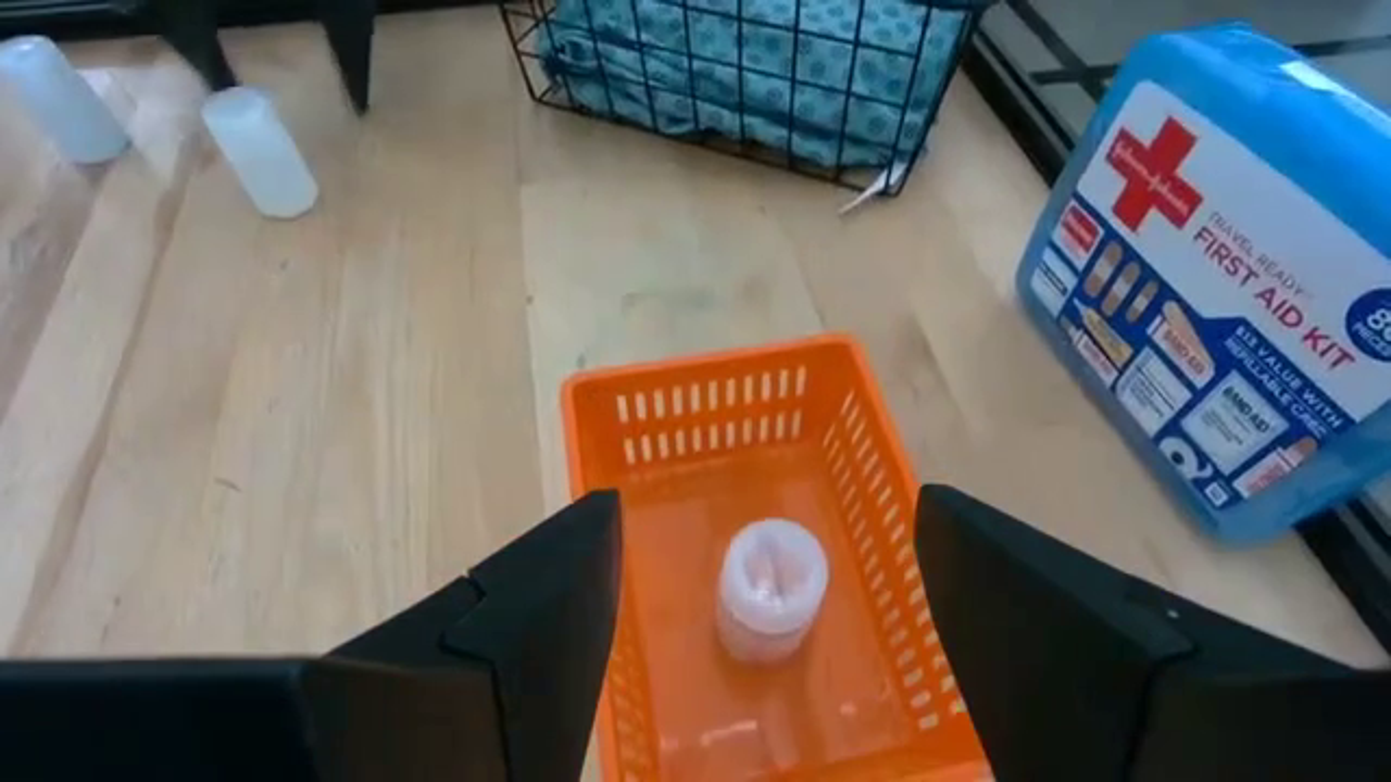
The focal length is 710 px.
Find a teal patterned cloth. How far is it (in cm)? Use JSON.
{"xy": [655, 83], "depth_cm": 39.6}
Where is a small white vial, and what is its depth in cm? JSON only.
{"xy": [244, 122], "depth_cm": 34.6}
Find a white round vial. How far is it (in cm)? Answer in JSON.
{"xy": [774, 574], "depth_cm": 22.1}
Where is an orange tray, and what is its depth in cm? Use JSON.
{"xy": [735, 437], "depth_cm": 29.1}
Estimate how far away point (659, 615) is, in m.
0.260
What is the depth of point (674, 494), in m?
0.288
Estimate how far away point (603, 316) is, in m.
0.346
